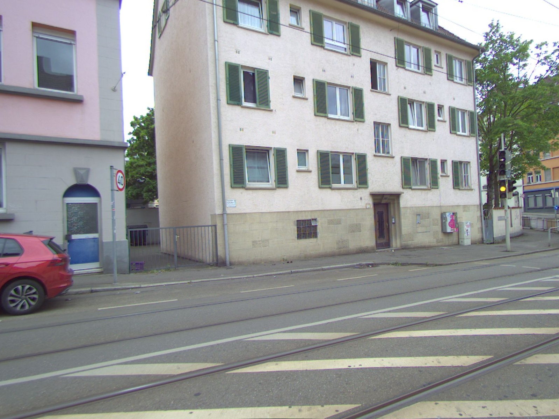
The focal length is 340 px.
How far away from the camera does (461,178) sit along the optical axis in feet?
64.7

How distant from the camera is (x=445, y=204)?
61.3ft

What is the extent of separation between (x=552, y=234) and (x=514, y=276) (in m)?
17.6

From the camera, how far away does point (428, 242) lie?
1784 centimetres

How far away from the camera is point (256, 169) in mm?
13434

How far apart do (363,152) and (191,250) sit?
8739 mm

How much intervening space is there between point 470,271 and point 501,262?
2619 millimetres

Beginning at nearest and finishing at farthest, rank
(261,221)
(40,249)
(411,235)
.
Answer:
(40,249), (261,221), (411,235)

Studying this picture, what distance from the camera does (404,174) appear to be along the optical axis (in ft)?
56.0

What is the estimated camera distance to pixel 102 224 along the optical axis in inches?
407

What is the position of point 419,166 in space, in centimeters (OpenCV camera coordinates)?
(732, -217, 1798)

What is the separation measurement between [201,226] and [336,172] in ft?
20.2

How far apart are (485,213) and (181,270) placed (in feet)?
63.9

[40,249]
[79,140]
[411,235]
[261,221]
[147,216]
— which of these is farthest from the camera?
[147,216]

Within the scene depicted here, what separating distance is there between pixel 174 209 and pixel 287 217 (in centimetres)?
643

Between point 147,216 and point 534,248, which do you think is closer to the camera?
point 534,248

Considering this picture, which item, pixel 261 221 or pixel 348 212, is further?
pixel 348 212

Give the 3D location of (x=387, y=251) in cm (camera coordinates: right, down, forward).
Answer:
(462, 172, 1460)

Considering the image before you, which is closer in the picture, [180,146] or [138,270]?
[138,270]

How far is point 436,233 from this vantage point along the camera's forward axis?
1824 centimetres

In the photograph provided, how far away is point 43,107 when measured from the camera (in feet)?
31.9

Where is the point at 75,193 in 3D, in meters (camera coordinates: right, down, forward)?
(-6.00, -0.46, 10.17)

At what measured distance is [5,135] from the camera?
9.25m
